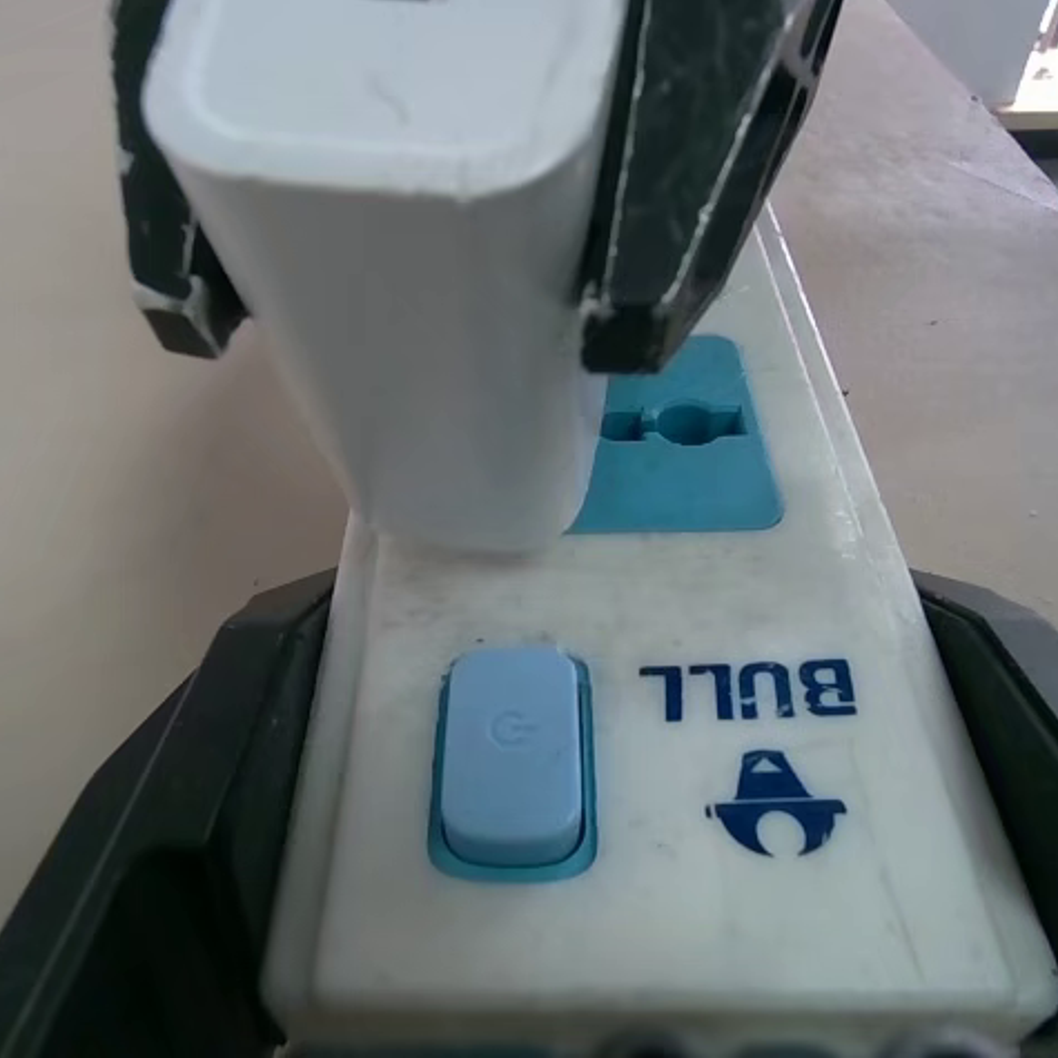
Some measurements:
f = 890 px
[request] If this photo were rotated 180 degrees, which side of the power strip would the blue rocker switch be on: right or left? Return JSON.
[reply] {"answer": "right"}
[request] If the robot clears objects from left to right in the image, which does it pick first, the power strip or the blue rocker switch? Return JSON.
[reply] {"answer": "the blue rocker switch"}
